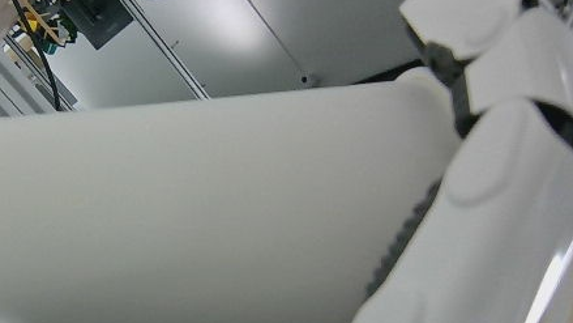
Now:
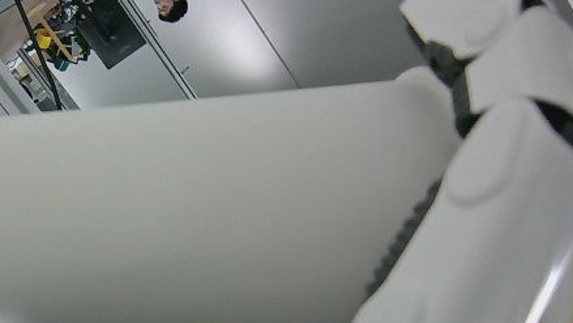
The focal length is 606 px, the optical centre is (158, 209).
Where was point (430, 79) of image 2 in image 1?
on the gripper
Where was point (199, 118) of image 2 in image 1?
moved
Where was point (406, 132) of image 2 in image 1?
moved
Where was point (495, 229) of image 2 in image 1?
moved
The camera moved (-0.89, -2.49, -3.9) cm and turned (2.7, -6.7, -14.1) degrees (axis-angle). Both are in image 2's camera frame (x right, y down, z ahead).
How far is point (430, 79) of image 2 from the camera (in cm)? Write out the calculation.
Same point in image 1: it moves with the camera, so can't triangulate
Depth ~ 11.5 cm
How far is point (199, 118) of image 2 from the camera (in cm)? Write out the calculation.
Same point in image 1: it moved, so can't triangulate
Depth ~ 12.4 cm
